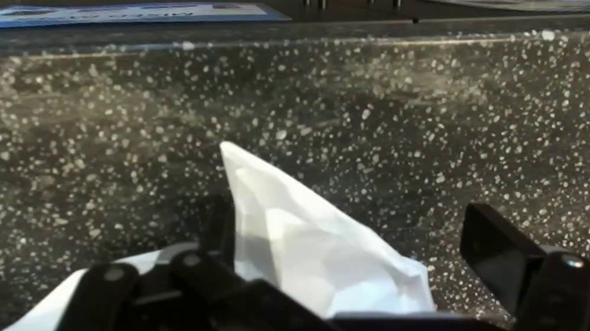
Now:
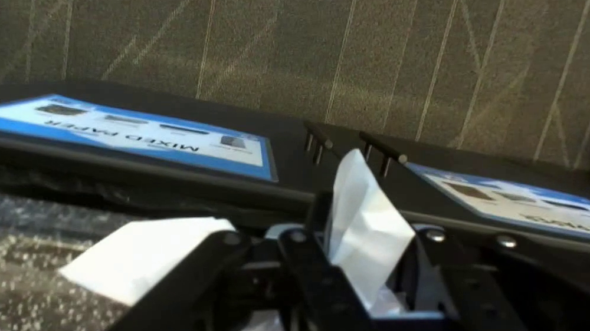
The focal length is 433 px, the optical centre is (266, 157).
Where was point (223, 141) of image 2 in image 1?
[216, 7]
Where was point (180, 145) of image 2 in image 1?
[171, 14]
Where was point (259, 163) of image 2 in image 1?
[262, 13]
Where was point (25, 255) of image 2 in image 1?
[39, 79]
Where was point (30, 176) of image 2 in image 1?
hidden
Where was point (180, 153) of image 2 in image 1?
[174, 17]
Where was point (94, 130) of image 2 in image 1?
[71, 17]
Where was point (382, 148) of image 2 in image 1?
out of view
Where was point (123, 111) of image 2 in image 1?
[95, 6]
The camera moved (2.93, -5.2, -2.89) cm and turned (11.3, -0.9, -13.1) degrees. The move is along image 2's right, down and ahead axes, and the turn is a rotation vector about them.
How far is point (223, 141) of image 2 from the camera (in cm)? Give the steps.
In image 1: (216, 7)
Lens distortion: small
Corrected for the turn = (216, 7) rotated by (-11.3, 0.9, 13.1) degrees = (249, 91)
Parallax in y = 91 − 141 = -50 px
Pixels from centre = 91 − 157 = -66 px
Depth = (focal length × move down − pixels from centre × move ahead) ÷ parallax = (433 × (-5.2) − (-66) × (-2.89)) ÷ (-50) = (-2251.6 − 190.74) ÷ (-50) = -2442.34 ÷ (-50) = 48.8 cm
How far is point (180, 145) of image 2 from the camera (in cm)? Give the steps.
In image 1: (171, 14)
Lens distortion: small
Corrected for the turn = (171, 14) rotated by (-11.3, 0.9, 13.1) degrees = (206, 88)
Parallax in y = 88 − 145 = -57 px
Pixels from centre = 88 − 157 = -69 px
Depth = (focal length × move down − pixels from centre × move ahead) ÷ parallax = (433 × (-5.2) − (-69) × (-2.89)) ÷ (-57) = (-2251.6 − 199.41) ÷ (-57) = -2451.01 ÷ (-57) = 43.0 cm
